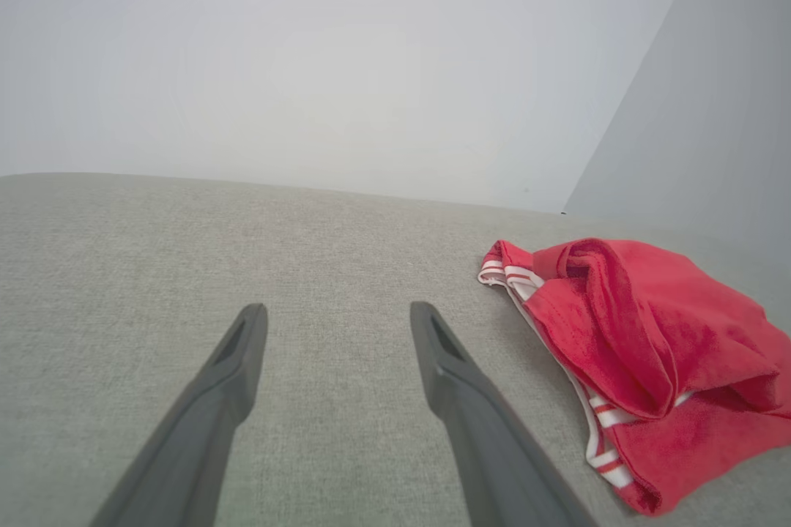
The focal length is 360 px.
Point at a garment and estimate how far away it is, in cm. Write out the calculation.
Location: (652, 365)
Edges: (595, 237), (732, 467)
Span in pixels = √((732 - 595)² + (467 - 237)²) = 268 px
True span ≈ 14.4 cm
Distance from the camera = focal length · true span / span in pixels = 360 · 14.4 / 268 = 19.3 cm
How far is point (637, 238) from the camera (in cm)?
38.1
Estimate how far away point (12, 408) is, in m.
0.170
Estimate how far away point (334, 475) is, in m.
0.164
